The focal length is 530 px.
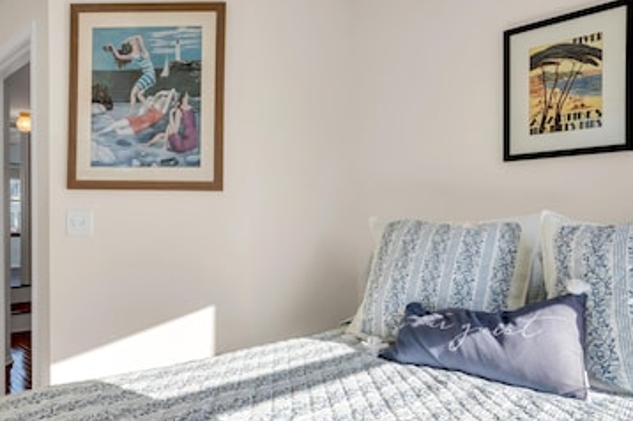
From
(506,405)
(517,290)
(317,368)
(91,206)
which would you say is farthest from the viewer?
(91,206)

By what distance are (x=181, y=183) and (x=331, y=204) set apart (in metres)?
0.79

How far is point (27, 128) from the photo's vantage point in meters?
4.16

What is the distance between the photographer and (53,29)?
2.22 m

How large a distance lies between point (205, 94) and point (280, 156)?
16.9 inches

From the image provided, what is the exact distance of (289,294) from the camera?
2461 mm

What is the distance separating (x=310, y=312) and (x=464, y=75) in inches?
49.5

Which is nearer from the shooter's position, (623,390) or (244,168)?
(623,390)

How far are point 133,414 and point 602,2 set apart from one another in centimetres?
208

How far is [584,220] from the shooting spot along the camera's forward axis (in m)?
2.10

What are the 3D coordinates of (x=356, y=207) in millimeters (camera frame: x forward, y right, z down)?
(2794, 187, -9)

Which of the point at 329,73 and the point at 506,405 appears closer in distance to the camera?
the point at 506,405

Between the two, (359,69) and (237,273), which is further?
(359,69)

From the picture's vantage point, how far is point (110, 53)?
2247mm

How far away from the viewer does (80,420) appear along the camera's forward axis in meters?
0.99

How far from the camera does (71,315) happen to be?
2.16 m

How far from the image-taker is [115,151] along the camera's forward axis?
2.23 m

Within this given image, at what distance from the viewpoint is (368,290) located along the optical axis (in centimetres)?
192

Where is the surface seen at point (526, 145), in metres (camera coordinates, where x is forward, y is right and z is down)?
(2.25, 0.80, -0.25)

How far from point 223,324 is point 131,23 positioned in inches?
53.6

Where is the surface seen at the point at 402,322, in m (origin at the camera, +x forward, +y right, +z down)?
(1.74, 0.26, 0.36)

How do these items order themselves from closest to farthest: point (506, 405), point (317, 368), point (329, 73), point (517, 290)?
1. point (506, 405)
2. point (317, 368)
3. point (517, 290)
4. point (329, 73)

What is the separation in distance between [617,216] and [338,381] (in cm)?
126
